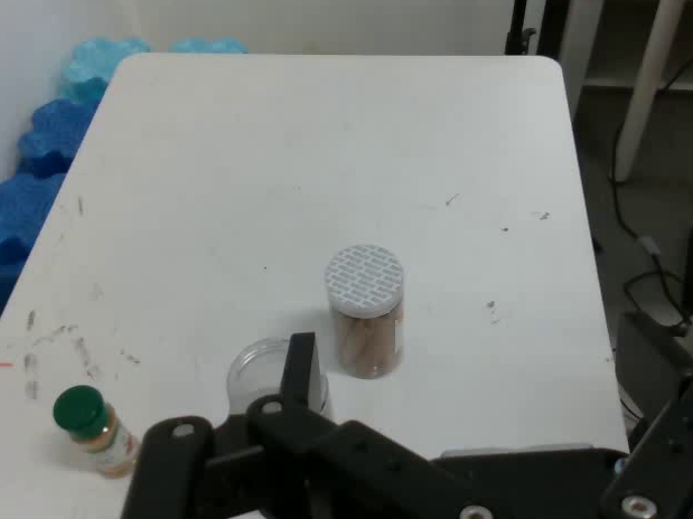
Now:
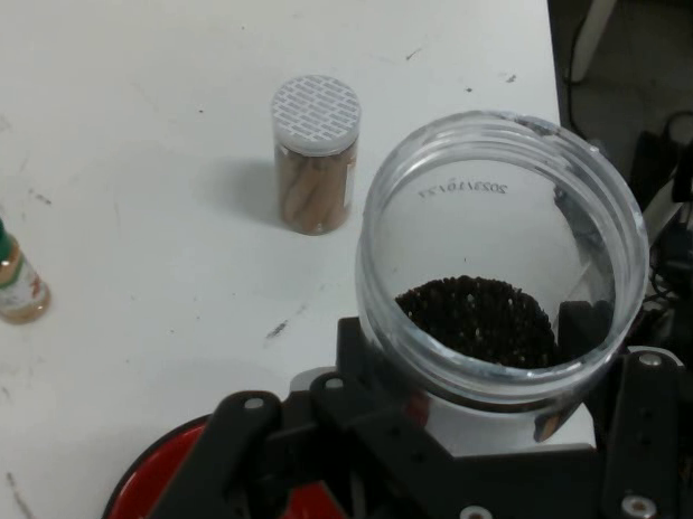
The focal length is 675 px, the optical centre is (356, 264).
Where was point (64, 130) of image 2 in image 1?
[149, 294]
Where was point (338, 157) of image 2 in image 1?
[386, 315]
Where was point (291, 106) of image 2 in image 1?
[342, 276]
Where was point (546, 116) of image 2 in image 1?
[578, 252]
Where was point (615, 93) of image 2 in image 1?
[661, 190]
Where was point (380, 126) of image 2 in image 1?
[424, 270]
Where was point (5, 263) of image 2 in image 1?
[104, 429]
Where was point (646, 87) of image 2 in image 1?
[692, 182]
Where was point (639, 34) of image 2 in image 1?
[680, 130]
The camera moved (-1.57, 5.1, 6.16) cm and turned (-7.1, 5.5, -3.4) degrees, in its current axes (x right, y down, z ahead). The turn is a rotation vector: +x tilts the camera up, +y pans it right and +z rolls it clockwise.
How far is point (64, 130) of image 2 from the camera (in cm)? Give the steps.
Match in image 1: (149, 294)
Lens distortion: small
With the camera's turn undone = (149, 294) rotated by (7.1, -5.5, 3.4) degrees = (76, 195)
Shift in y = 195 - 130 = 65 px
Pixels from centre = 195 - 264 = -69 px
Depth = (focal length * move down - pixels from centre * move ahead) / shift = (675 * 5.1 - (-69) * 6.16) / 65 = (3442.5 - (-425.04)) / 65 = 3867.54 / 65 = 59.5 cm
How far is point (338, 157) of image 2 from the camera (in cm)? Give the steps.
Match in image 1: (386, 315)
Lens distortion: small
With the camera's turn undone = (386, 315) rotated by (7.1, -5.5, 3.4) degrees = (321, 231)
Shift in y = 231 - 157 = 74 px
Pixels from centre = 231 - 264 = -33 px
Depth = (focal length * move down - pixels from centre * move ahead) / shift = (675 * 5.1 - (-33) * 6.16) / 74 = (3442.5 - (-203.28)) / 74 = 3645.78 / 74 = 49.3 cm
